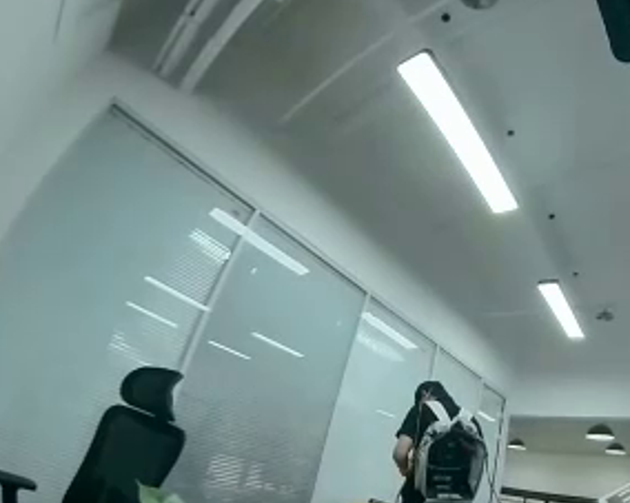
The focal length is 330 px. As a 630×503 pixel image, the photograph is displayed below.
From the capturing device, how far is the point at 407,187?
3302 mm

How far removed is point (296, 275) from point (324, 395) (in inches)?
34.34

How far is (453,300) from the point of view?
358.0cm

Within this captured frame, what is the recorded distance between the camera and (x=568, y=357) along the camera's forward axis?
12.786 feet

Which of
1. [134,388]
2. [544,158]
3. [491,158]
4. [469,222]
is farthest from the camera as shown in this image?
[469,222]

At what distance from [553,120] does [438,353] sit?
243.4 centimetres

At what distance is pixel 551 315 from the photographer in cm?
384.8

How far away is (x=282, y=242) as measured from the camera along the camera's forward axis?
8.010 feet

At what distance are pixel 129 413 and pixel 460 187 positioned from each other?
300.1 cm

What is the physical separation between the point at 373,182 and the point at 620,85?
2.189 meters

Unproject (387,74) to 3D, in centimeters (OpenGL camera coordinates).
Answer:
(47.2, 138.8, -256.4)

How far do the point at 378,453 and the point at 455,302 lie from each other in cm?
201.3

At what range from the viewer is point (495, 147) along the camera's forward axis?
8.791 ft

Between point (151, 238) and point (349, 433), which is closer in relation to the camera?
point (151, 238)

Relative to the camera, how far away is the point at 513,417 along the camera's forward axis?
3944mm

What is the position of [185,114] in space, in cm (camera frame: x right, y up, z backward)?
(-83.5, 87.3, -223.5)

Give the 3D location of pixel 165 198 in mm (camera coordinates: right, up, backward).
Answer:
(-859, 321, -2047)

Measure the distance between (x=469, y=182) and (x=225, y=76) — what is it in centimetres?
215.1

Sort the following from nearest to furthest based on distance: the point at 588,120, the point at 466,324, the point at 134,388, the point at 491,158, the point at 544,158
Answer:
the point at 134,388
the point at 491,158
the point at 588,120
the point at 544,158
the point at 466,324

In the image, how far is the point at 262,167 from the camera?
98.70 inches

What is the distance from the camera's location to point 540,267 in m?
3.273

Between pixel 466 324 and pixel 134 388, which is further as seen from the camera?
pixel 466 324

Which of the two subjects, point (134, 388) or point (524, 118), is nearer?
point (134, 388)
